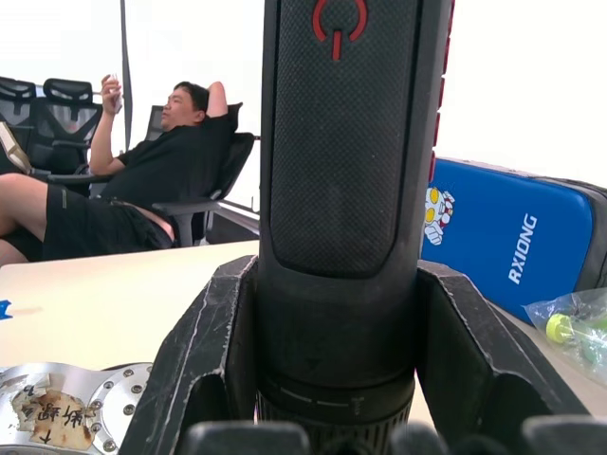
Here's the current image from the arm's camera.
> Is the surface at (x=42, y=365) in front of the textured barrel seen at (x=341, y=142), as seen from the camera?
no
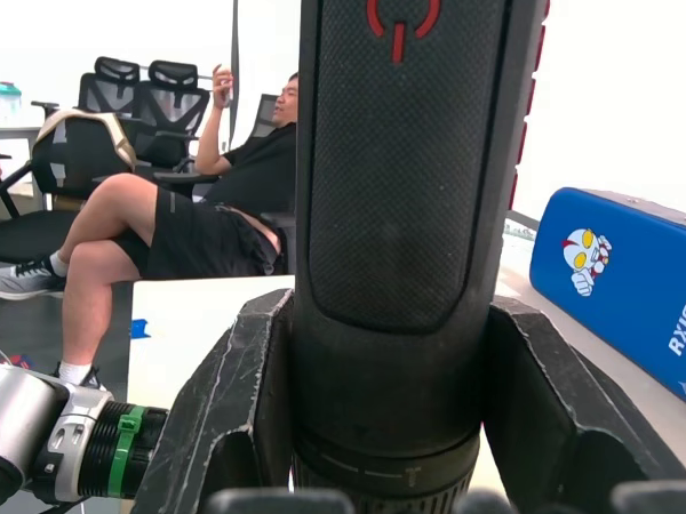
> Is the surface at (x=334, y=141) in front of the surface at (x=82, y=263), as seen from the camera?
yes
